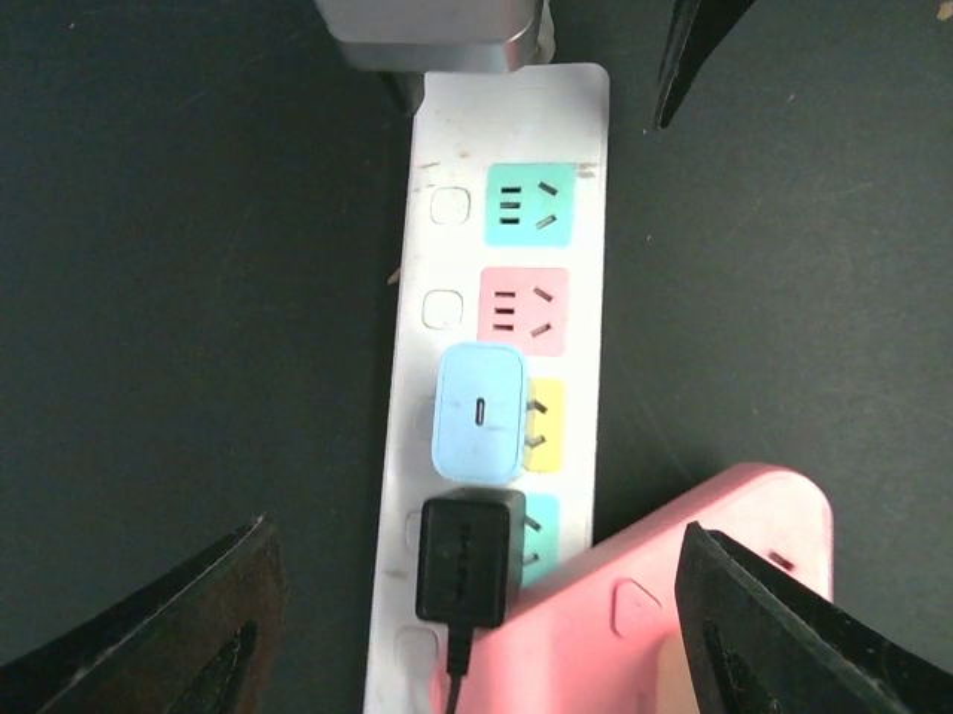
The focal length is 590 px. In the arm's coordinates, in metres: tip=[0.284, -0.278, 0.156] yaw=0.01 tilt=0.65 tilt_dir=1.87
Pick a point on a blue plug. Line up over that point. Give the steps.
Blue plug: pixel (481, 383)
Going straight down, the gripper lands at: (552, 510)
Gap right in the image ≈ -0.017 m
Gap up in the image ≈ 0.040 m
Image right, in the arm's axes = (cos(yaw), sin(yaw)) = (cos(0.01), sin(0.01)) = (1.000, 0.010)
Image up, in the arm's axes = (-sin(yaw), cos(yaw)) = (-0.010, 1.000)
Move = gap right * image right + gap up * image up = -0.017 * (1.000, 0.010) + 0.040 * (-0.010, 1.000) = (-0.017, 0.040) m
Goal = tip + move = (0.284, -0.278) + (-0.017, 0.040) = (0.267, -0.238) m
Length of the move = sqrt((-0.017)^2 + 0.040^2) = 0.043 m
Lined up before moving (within 0.02 m)? 0.043 >= 0.02, so no
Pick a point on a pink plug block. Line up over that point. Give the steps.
Pink plug block: pixel (524, 301)
Going straight down, the gripper lands at: (552, 510)
Gap right in the image ≈ -0.009 m
Gap up in the image ≈ 0.077 m
Image right, in the arm's axes = (cos(yaw), sin(yaw)) = (cos(0.01), sin(0.01)) = (1.000, 0.010)
Image up, in the arm's axes = (-sin(yaw), cos(yaw)) = (-0.010, 1.000)
Move = gap right * image right + gap up * image up = -0.009 * (1.000, 0.010) + 0.077 * (-0.010, 1.000) = (-0.010, 0.077) m
Goal = tip + move = (0.284, -0.278) + (-0.010, 0.077) = (0.274, -0.201) m
Length of the move = sqrt((-0.010)^2 + 0.077^2) = 0.078 m
Lined up before moving (within 0.02 m)? 0.078 >= 0.02, so no
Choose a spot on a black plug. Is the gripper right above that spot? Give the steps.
Black plug: pixel (471, 527)
Going straight down, the gripper lands at: (552, 510)
Gap right in the image ≈ -0.018 m
Gap up in the image ≈ -0.002 m
Image right, in the arm's axes = (cos(yaw), sin(yaw)) = (cos(0.01), sin(0.01)) = (1.000, 0.010)
Image up, in the arm's axes = (-sin(yaw), cos(yaw)) = (-0.010, 1.000)
Move = gap right * image right + gap up * image up = -0.018 * (1.000, 0.010) + (-0.002) * (-0.010, 1.000) = (-0.018, -0.002) m
Goal = tip + move = (0.284, -0.278) + (-0.018, -0.002) = (0.266, -0.280) m
Length of the move = sqrt((-0.018)^2 + (-0.002)^2) = 0.018 m
Lined up (within 0.02 m)? 0.018 < 0.02, so yes
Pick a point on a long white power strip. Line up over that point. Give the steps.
Long white power strip: pixel (504, 234)
Going straight down, the gripper lands at: (552, 510)
Gap right in the image ≈ -0.017 m
Gap up in the image ≈ 0.104 m
Image right, in the arm's axes = (cos(yaw), sin(yaw)) = (cos(0.01), sin(0.01)) = (1.000, 0.010)
Image up, in the arm's axes = (-sin(yaw), cos(yaw)) = (-0.010, 1.000)
Move = gap right * image right + gap up * image up = -0.017 * (1.000, 0.010) + 0.104 * (-0.010, 1.000) = (-0.018, 0.104) m
Goal = tip + move = (0.284, -0.278) + (-0.018, 0.104) = (0.266, -0.174) m
Length of the move = sqrt((-0.018)^2 + 0.104^2) = 0.106 m
Lined up before moving (within 0.02 m)? 0.106 >= 0.02, so no
